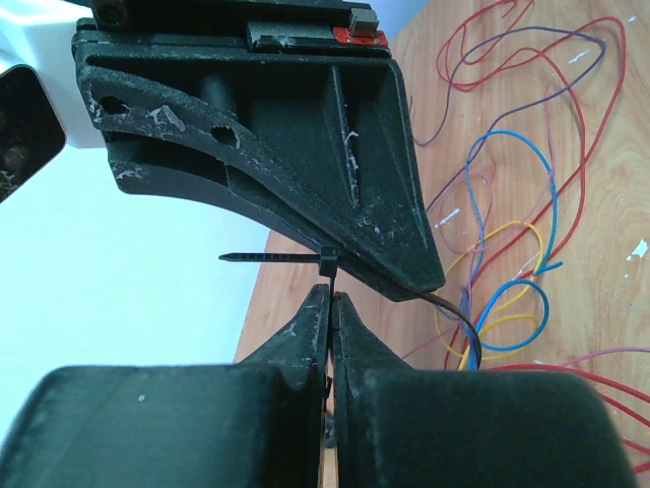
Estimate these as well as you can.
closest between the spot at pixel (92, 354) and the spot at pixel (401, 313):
spot at pixel (401, 313)
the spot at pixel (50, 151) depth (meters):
0.150
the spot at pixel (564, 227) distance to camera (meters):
0.229
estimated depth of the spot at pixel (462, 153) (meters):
0.338
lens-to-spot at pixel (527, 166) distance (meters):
0.271
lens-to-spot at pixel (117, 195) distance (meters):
0.605
